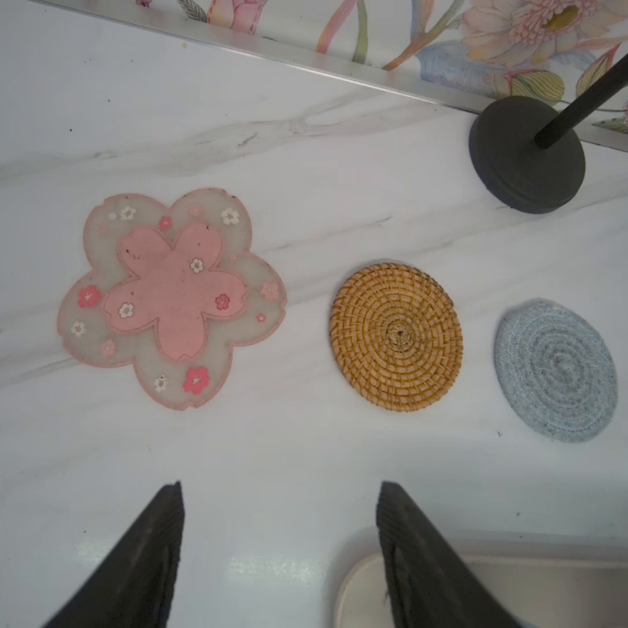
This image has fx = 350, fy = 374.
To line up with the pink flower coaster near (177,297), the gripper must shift left.
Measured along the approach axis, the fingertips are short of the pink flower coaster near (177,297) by 7in.
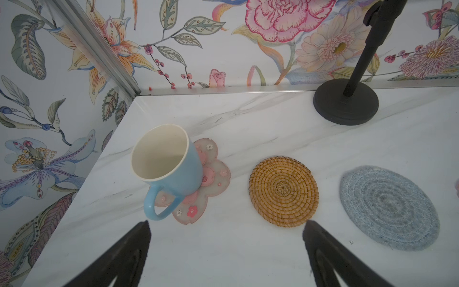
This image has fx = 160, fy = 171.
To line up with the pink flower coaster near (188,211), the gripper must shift left.
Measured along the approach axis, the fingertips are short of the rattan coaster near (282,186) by 6in.
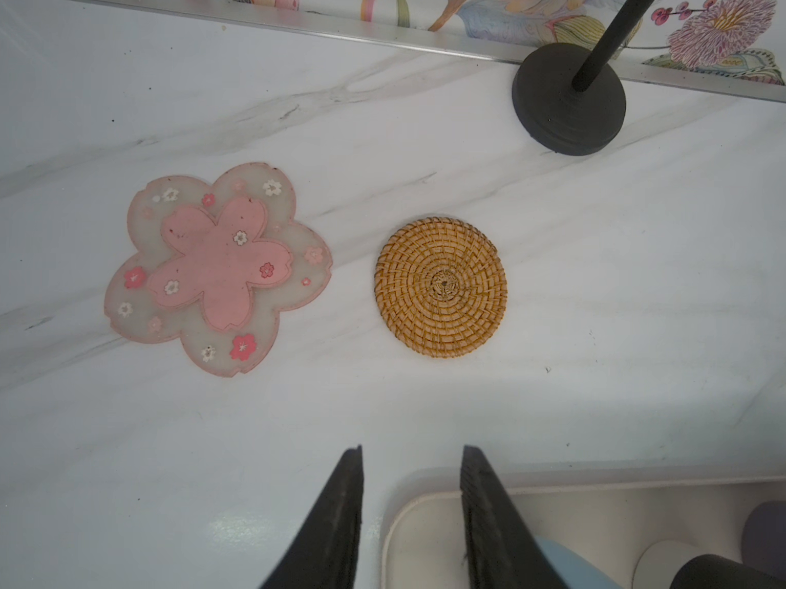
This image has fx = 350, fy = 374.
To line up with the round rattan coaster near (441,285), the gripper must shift right.
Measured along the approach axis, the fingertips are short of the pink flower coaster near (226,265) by 7in.
